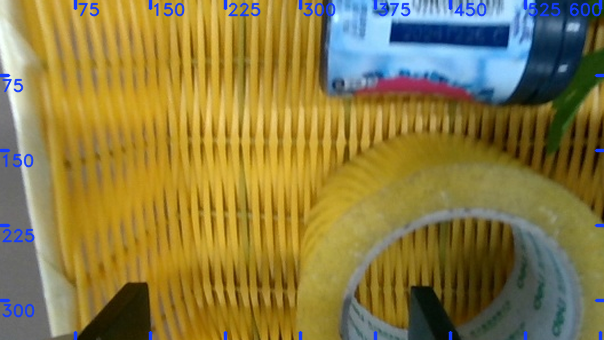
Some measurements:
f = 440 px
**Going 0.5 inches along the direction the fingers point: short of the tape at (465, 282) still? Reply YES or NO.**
YES

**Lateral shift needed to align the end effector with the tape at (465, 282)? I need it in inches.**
It's 3.1 inches to the right.

